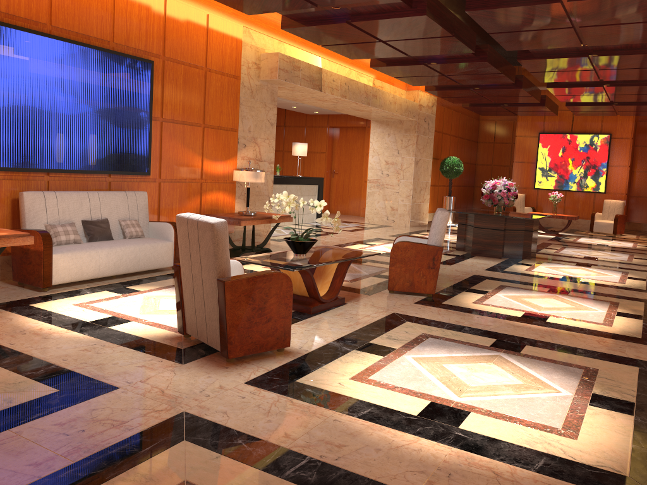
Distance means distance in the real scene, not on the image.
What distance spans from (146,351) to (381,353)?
1.68 m

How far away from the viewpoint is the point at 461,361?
406 centimetres

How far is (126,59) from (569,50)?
648 cm

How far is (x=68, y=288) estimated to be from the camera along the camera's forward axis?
5611 millimetres

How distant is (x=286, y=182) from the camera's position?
12.8 m

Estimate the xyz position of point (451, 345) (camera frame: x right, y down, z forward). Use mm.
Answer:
(1015, 992, 4443)

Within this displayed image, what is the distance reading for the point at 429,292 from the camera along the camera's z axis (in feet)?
20.1

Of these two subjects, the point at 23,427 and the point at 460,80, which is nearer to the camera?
the point at 23,427

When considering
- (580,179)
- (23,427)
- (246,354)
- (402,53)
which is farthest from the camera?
(580,179)

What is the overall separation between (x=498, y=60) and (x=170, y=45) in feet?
18.8

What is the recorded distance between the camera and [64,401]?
3.01m

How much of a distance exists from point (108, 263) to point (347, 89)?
649 centimetres

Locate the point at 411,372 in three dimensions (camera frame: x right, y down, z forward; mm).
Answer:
(595, 1027, 3777)

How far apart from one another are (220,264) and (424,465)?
180 cm

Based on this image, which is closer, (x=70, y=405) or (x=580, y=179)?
(x=70, y=405)

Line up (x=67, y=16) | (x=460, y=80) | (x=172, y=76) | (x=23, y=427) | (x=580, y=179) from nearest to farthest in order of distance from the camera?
(x=23, y=427)
(x=67, y=16)
(x=172, y=76)
(x=460, y=80)
(x=580, y=179)

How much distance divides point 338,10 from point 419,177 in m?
8.07

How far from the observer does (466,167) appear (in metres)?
19.4

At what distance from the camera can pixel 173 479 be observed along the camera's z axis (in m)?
2.34

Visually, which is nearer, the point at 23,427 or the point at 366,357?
the point at 23,427

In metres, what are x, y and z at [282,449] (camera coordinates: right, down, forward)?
(-0.19, 1.08, 2.63)

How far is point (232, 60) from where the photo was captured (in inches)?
333

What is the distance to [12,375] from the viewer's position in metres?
3.33
